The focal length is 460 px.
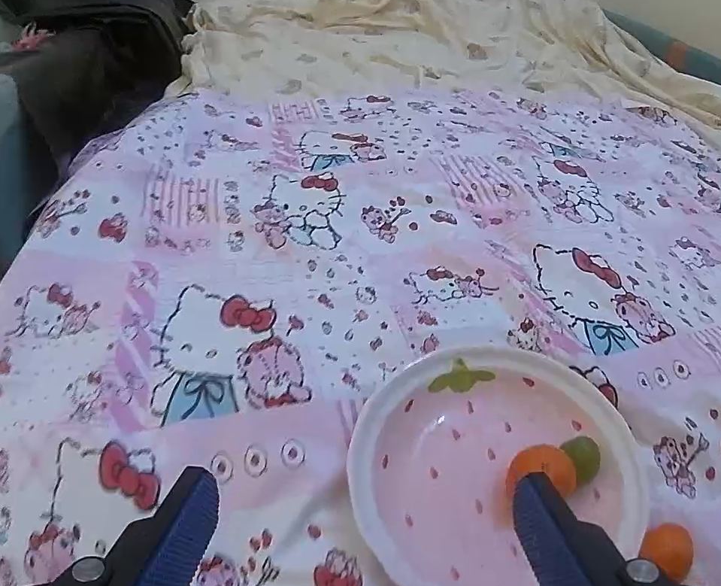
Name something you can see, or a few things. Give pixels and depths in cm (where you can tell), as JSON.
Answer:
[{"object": "pink strawberry-print plate", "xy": [383, 472], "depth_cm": 26.5}, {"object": "orange fruit", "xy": [541, 466]}, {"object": "Hello Kitty sheet", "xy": [362, 248], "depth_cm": 42.3}, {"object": "green grape", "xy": [580, 458], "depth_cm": 25.8}, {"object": "cream blanket", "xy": [474, 22], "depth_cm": 112.9}]

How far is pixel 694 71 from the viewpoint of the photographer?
84.0 centimetres

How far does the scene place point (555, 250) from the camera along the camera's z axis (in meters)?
0.42

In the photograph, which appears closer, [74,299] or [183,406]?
[183,406]

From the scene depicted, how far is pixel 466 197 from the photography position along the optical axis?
49.1 cm

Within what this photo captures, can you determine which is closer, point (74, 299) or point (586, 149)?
point (74, 299)

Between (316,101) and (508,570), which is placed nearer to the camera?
(508,570)

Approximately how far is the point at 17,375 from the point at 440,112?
0.67 m

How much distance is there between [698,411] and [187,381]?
38.3cm

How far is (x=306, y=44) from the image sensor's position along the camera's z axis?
3.392 feet

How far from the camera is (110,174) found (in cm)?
40.5

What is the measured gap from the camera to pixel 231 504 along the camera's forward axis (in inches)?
9.53

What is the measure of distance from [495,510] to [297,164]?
1.411 feet

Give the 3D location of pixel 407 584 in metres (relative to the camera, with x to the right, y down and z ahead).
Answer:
(0.024, 0.145, 0.199)

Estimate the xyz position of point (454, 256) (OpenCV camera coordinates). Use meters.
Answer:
(0.086, -0.035, 0.421)

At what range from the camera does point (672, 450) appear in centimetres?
27.2

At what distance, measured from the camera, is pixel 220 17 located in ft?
3.73

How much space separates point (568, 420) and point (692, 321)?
0.608 ft
